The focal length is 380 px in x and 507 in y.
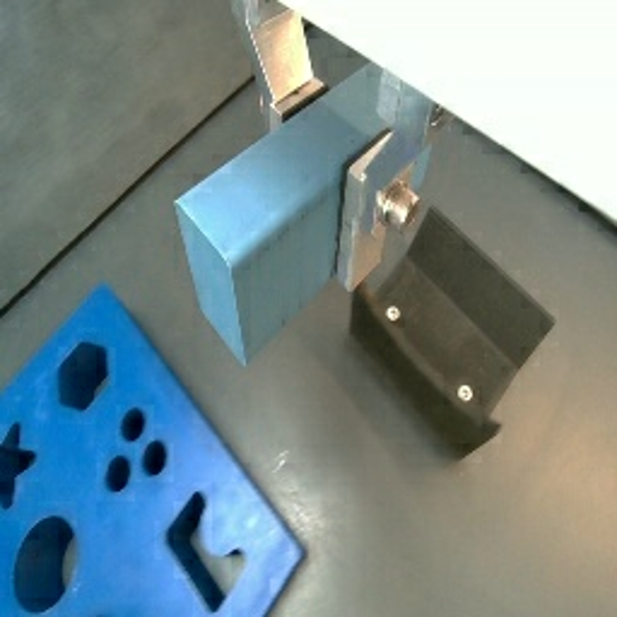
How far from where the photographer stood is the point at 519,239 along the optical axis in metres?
0.354

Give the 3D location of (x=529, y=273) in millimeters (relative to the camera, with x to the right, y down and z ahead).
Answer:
(208, -26, 343)

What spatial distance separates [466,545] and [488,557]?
1.5 cm

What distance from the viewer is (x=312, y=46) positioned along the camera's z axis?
461 millimetres

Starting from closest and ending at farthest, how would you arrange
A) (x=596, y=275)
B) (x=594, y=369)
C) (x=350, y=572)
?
(x=350, y=572) < (x=594, y=369) < (x=596, y=275)

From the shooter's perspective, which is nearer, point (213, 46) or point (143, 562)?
point (143, 562)

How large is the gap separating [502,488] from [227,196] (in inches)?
10.99

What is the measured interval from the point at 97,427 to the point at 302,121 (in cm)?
23.8

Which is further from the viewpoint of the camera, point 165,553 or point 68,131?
point 68,131

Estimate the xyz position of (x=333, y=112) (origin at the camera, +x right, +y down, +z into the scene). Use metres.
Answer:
(0.011, -0.051, 0.130)

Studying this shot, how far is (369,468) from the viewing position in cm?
29.9

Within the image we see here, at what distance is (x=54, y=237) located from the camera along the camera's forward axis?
1.235ft

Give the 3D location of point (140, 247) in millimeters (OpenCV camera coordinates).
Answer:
(-164, -49, 384)

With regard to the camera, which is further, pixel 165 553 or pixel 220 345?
pixel 220 345

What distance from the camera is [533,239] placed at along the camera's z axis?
0.353 m

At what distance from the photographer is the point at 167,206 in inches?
15.69

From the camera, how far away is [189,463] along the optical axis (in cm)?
26.1

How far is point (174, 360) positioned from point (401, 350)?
0.199 m

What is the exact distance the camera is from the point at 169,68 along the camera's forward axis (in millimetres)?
400

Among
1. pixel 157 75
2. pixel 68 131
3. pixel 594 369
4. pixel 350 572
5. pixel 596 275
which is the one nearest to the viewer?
pixel 350 572

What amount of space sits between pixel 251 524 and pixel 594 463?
0.854ft

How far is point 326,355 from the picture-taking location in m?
0.332
